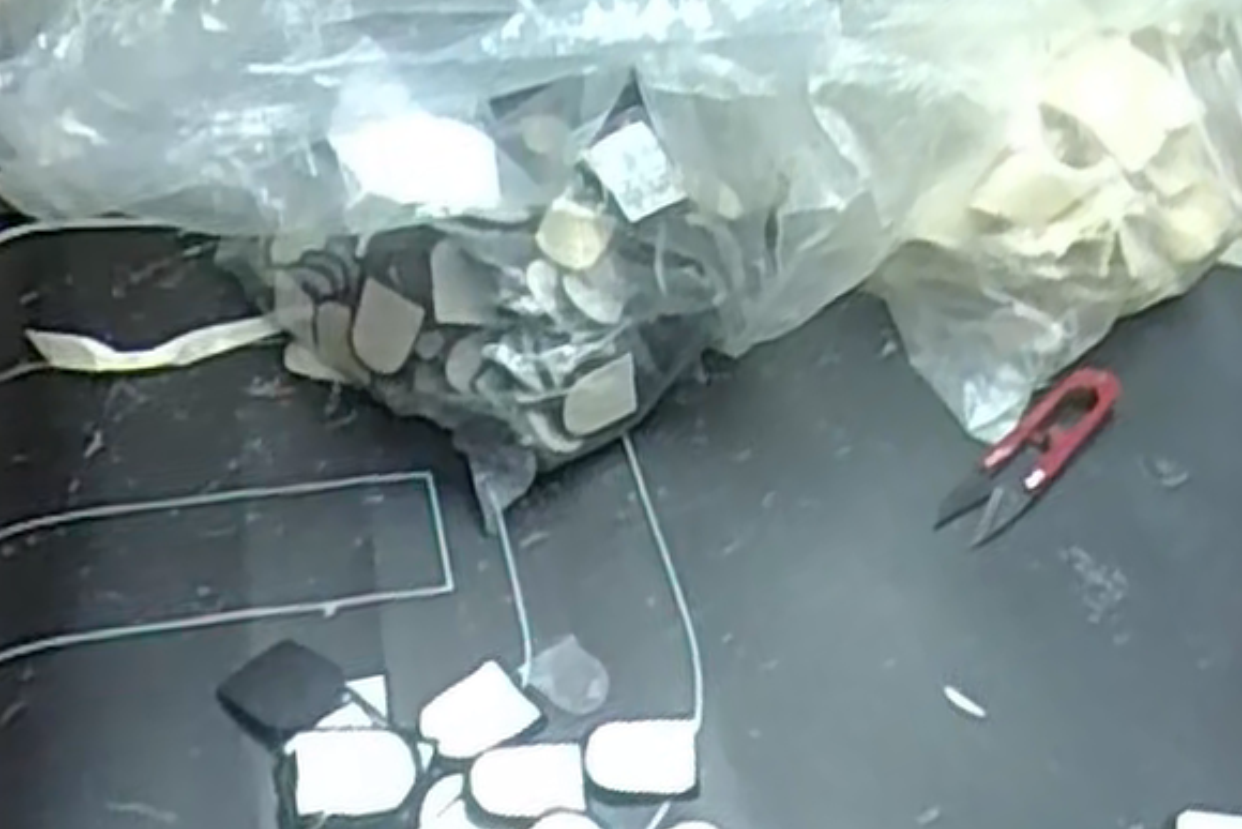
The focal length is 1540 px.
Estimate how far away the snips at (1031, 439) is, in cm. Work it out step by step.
Endpoints: (1096, 368), (941, 528)
Real size ≈ 7.9 cm
Size in the image = √((1096 - 941)² + (528 - 368)²) = 223 px
Depth = focal length · real size / size in the image = 1540 · 7.9 / 223 = 54.6 cm
